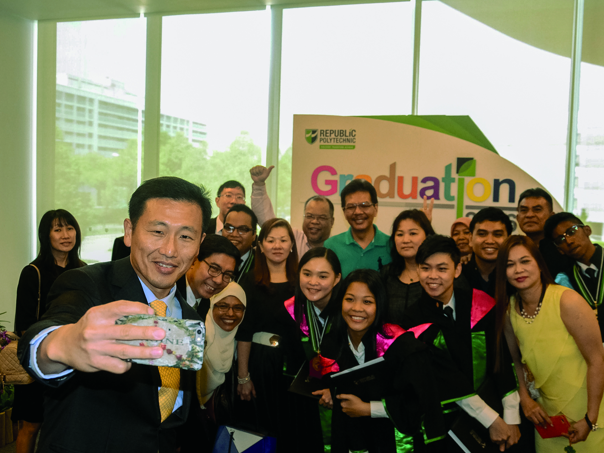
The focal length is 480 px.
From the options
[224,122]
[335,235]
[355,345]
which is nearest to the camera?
[355,345]

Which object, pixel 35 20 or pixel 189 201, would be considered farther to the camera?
pixel 35 20

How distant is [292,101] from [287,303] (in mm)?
3674

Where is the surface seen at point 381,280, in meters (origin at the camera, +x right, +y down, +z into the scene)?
(0.42, 0.29, 2.54)

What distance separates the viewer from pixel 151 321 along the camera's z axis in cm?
85

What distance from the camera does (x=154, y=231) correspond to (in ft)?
4.10

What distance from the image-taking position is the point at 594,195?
16.3 ft

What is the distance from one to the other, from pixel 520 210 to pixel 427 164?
112 cm

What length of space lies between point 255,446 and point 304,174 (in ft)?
9.25

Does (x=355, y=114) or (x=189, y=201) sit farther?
(x=355, y=114)

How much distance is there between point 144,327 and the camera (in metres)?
0.81

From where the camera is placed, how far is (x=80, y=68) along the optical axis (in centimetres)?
675

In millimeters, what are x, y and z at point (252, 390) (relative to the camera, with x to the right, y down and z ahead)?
(-297, 995, 2954)

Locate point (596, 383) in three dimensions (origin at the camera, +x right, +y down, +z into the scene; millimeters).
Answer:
(1365, 728, 2189)

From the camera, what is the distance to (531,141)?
16.7 feet

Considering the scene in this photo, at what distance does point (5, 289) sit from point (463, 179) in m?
6.01

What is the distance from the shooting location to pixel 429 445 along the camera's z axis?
7.94 ft

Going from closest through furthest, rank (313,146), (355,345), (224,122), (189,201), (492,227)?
(189,201), (355,345), (492,227), (313,146), (224,122)

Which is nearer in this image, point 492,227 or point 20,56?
point 492,227

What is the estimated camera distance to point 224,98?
6.18 meters

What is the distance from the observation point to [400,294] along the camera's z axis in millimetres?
2853

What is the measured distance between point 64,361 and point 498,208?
3.35m

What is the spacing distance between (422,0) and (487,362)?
4.41 m
